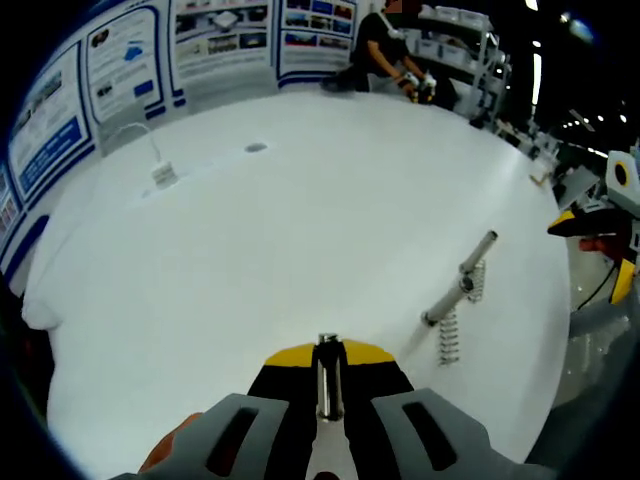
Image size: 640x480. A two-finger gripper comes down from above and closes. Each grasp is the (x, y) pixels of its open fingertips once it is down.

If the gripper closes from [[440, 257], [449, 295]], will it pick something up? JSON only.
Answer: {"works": false, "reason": "finger_hits_object"}

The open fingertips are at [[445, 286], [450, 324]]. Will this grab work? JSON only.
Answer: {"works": true}

